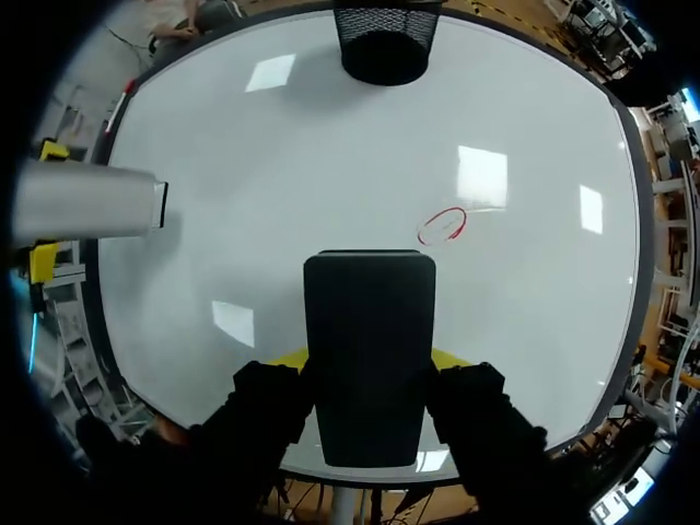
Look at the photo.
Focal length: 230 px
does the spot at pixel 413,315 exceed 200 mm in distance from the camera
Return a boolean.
False

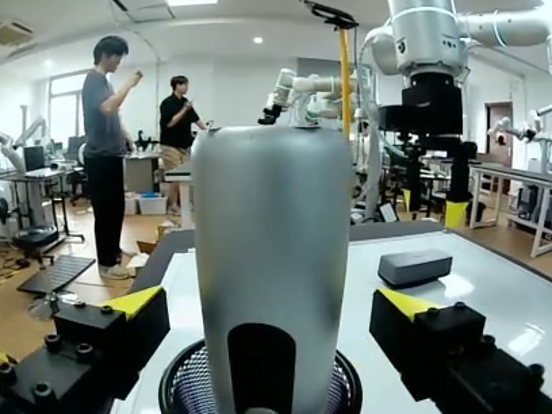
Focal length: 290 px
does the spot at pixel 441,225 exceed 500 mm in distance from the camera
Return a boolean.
True

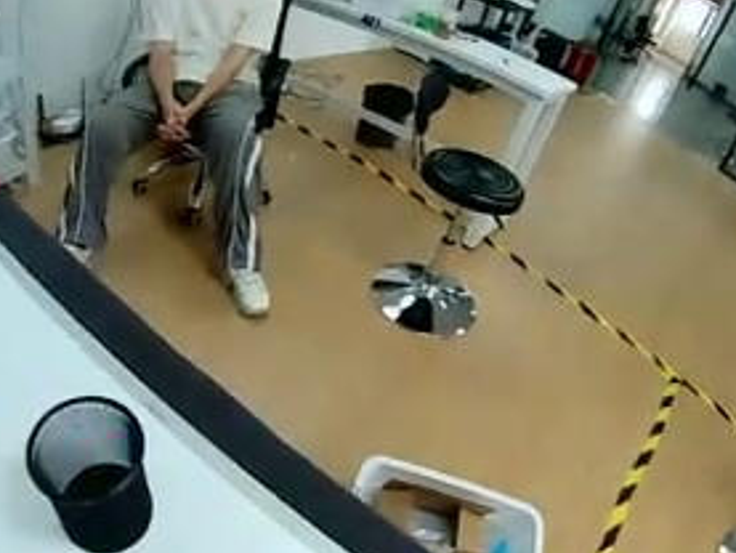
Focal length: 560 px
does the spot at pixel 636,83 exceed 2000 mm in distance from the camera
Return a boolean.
True

